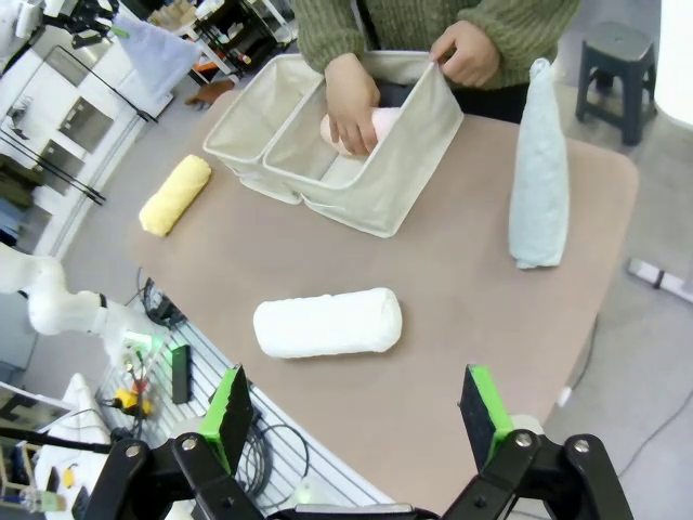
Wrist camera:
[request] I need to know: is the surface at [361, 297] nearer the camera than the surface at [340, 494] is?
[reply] Yes
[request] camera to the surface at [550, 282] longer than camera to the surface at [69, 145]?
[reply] No
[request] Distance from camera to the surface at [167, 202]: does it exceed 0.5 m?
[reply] Yes
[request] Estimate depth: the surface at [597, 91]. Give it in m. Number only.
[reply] 1.495
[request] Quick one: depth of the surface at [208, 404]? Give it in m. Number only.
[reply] 0.857
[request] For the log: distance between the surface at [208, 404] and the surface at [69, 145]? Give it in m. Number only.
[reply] 3.894
